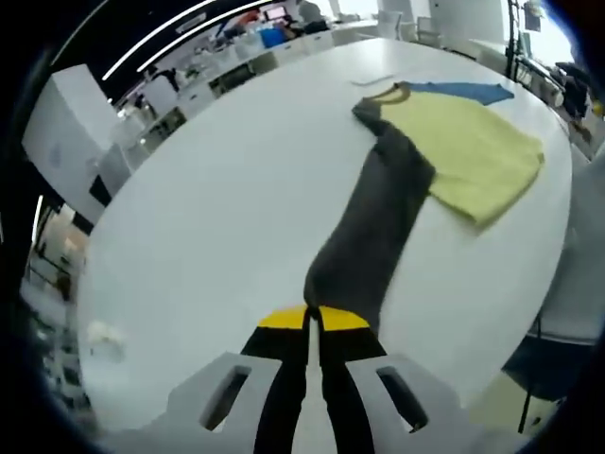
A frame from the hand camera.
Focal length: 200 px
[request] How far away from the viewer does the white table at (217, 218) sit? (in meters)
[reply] I'd estimate 0.310 m.
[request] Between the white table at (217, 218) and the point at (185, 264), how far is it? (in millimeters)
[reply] About 97 mm apart.
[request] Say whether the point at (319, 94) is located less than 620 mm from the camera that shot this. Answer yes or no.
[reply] yes
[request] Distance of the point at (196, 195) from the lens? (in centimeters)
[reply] Roughly 36.7 cm.
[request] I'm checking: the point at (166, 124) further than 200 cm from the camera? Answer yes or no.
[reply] yes
